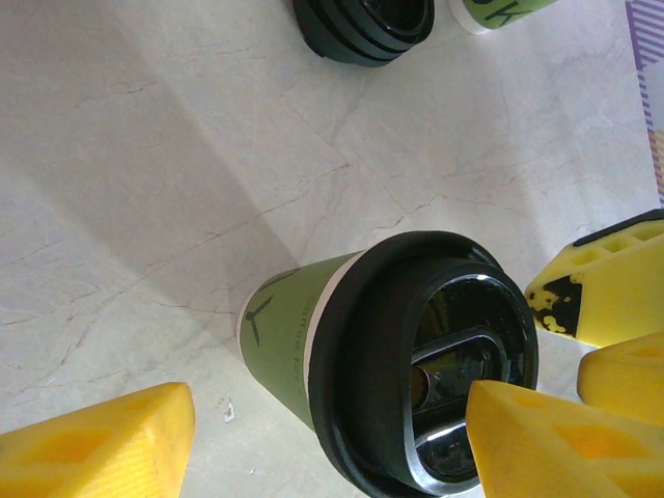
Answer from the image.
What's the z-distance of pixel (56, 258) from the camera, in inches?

Around 6.9 in

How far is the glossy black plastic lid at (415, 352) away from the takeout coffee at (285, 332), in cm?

Around 5.0 cm

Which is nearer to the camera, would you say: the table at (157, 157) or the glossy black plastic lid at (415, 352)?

The glossy black plastic lid

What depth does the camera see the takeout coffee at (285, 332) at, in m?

Around 0.146 m

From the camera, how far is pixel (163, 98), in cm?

Around 20.3 cm

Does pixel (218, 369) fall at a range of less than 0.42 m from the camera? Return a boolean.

True

